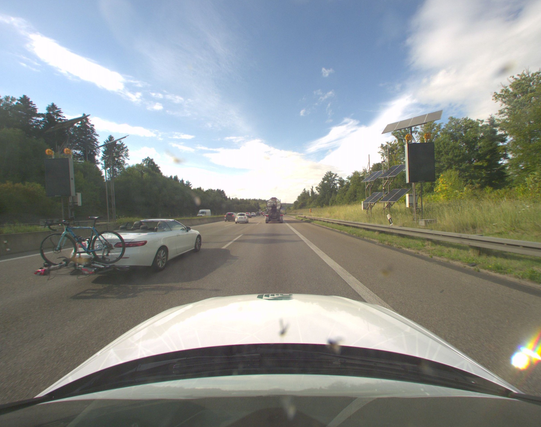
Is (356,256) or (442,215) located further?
(442,215)

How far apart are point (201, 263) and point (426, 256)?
726 centimetres

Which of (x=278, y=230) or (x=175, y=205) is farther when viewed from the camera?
(x=175, y=205)

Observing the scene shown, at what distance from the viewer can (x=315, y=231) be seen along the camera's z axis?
16453 mm

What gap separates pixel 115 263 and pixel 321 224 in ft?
69.2

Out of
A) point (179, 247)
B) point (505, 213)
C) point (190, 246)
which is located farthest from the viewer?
point (505, 213)

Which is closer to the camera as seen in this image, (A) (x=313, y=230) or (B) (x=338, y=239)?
(B) (x=338, y=239)

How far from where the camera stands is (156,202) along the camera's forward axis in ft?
196

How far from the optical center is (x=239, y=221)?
29848mm

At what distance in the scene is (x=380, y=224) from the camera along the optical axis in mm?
12255

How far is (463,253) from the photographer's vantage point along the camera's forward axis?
6.42 meters

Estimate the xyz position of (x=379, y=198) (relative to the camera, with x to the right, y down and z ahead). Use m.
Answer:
(8.23, -1.12, 16.35)

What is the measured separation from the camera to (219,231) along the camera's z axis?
1837 cm

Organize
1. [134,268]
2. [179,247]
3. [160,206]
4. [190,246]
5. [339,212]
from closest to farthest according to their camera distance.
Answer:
[134,268] < [179,247] < [190,246] < [339,212] < [160,206]

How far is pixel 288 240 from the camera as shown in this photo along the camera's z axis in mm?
11478

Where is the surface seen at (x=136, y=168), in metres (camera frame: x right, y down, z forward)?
(-35.04, -11.53, 57.07)

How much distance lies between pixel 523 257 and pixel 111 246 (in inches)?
380

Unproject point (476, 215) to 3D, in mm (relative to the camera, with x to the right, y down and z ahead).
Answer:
(9740, 79, 10198)

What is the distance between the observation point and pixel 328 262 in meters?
6.37

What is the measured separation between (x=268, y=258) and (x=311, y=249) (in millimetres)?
2284

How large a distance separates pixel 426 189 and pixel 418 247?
46.8m

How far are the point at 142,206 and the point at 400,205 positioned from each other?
2370 inches

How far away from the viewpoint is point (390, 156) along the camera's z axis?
14769 mm
